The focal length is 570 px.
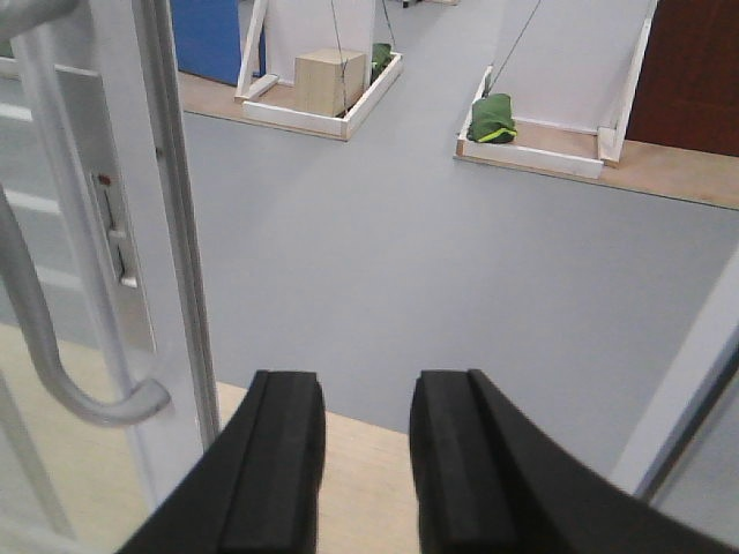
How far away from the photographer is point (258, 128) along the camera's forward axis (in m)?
2.736

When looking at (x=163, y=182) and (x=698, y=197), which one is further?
(x=698, y=197)

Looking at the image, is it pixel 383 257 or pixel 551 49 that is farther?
pixel 551 49

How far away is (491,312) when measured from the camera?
5.695 feet

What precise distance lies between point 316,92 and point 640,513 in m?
2.747

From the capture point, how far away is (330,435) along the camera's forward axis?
128.7cm

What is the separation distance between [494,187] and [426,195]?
1.047 ft

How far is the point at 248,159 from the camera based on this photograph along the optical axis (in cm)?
245.6

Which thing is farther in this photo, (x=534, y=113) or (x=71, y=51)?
(x=534, y=113)

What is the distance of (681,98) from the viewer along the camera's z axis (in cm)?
272.2

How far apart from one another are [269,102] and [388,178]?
0.950 metres

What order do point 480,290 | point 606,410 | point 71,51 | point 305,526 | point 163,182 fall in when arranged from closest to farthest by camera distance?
point 305,526, point 71,51, point 163,182, point 606,410, point 480,290

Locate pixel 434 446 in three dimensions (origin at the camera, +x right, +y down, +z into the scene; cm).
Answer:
(1.1, 3.1, 9.4)

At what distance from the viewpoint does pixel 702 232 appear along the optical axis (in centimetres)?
222.3

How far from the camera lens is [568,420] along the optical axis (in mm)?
1432

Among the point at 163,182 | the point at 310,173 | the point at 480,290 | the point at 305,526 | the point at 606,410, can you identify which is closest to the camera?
the point at 305,526

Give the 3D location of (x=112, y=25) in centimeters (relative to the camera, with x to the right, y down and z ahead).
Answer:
(-13.5, -12.2, 30.3)

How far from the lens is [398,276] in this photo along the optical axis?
72.61 inches

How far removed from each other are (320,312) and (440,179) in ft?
3.327

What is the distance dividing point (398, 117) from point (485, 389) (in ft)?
9.743

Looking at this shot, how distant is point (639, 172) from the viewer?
261.3 centimetres

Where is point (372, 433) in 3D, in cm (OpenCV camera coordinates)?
(0.8, 40.2, 130.1)

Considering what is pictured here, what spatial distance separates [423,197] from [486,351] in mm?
863
